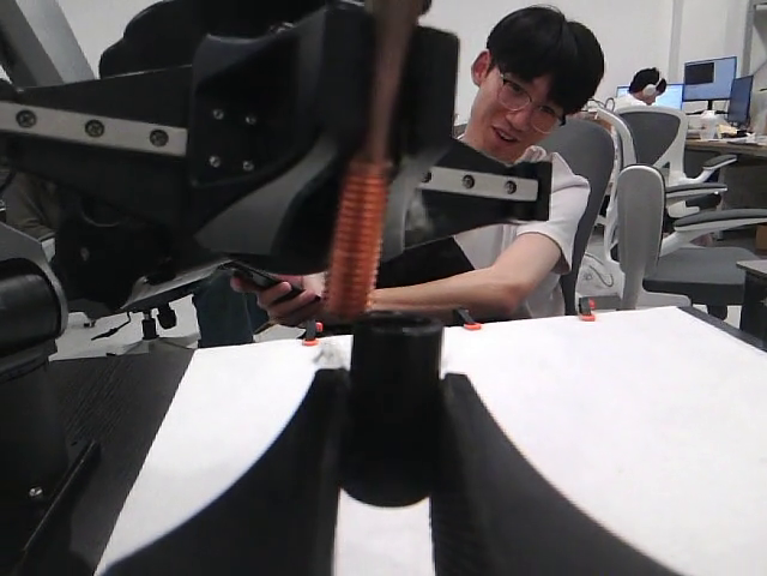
measured depth of the sleeve:
103 mm.
the sleeve width across:
15 mm.
the sleeve length estimate:
33 mm.
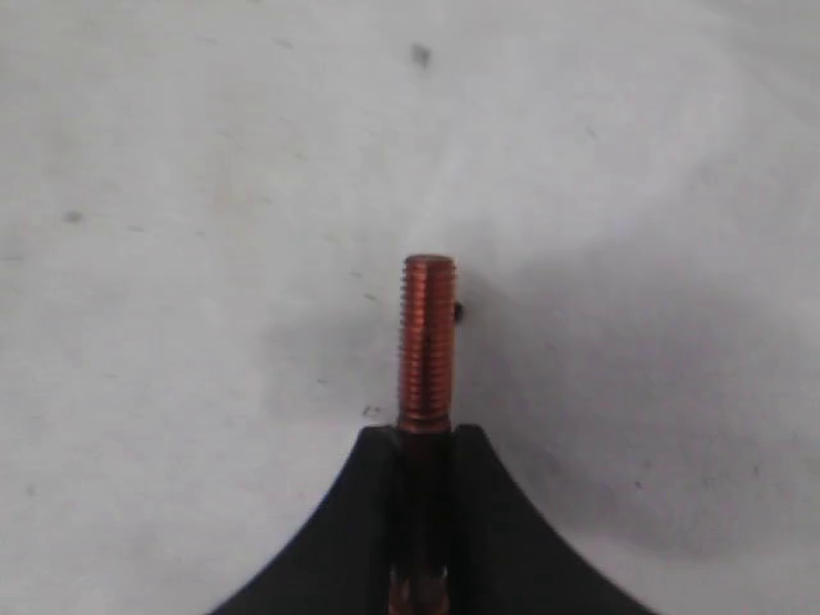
measured depth of the copper bolt:
100 mm.
the copper bolt length estimate:
28 mm.
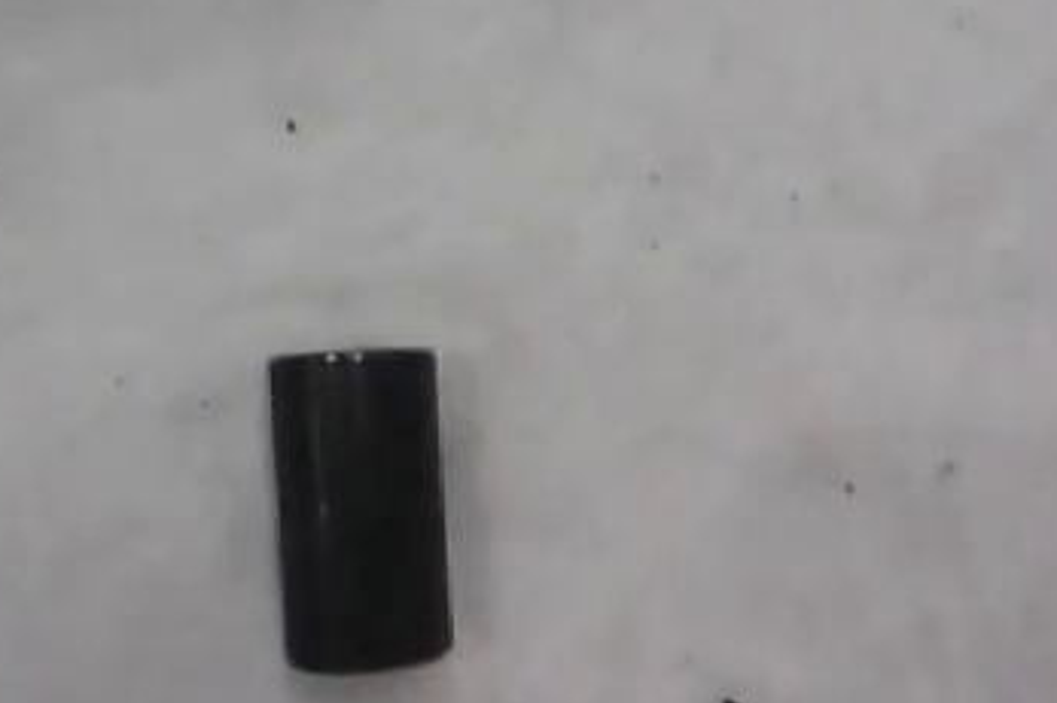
measured depth of the black sleeve:
157 mm.
the black sleeve length estimate:
35 mm.
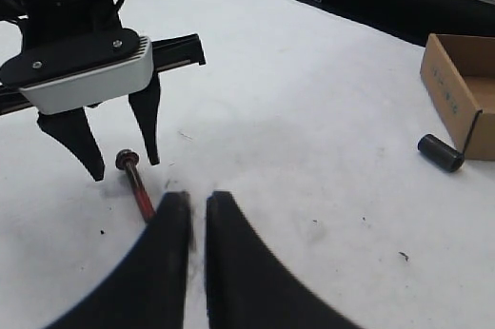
measured depth of the sleeve:
390 mm.
